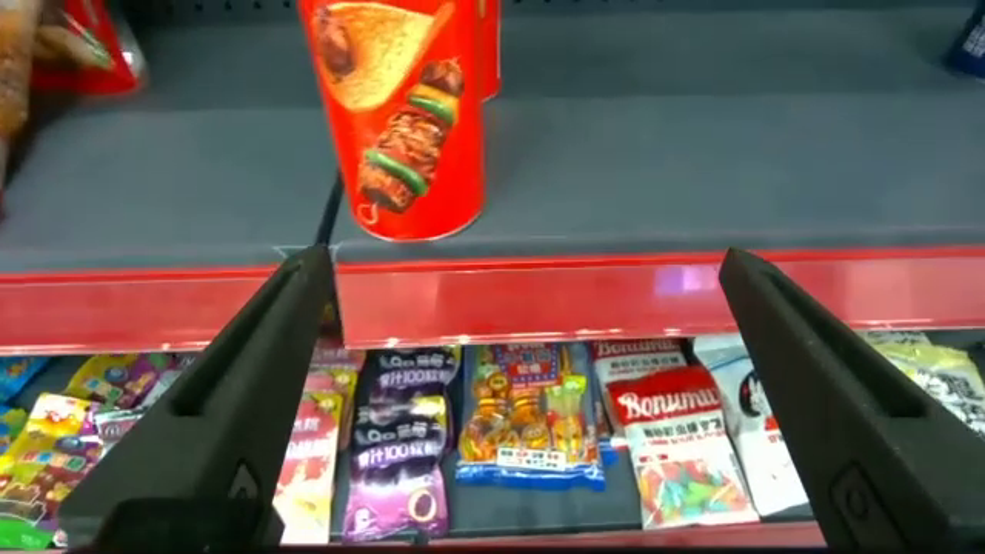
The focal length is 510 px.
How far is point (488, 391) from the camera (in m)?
0.598
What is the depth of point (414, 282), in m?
0.224
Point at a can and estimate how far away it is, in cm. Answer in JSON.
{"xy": [394, 46], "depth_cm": 17.1}
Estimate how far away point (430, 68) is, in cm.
17.8
